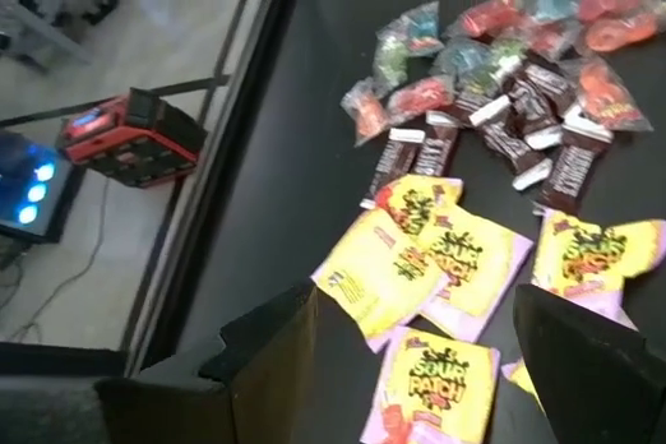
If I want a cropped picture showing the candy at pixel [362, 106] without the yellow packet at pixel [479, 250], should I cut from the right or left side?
right

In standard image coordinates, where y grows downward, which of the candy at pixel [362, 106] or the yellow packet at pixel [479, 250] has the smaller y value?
the candy

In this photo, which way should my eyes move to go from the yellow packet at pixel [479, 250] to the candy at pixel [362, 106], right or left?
left

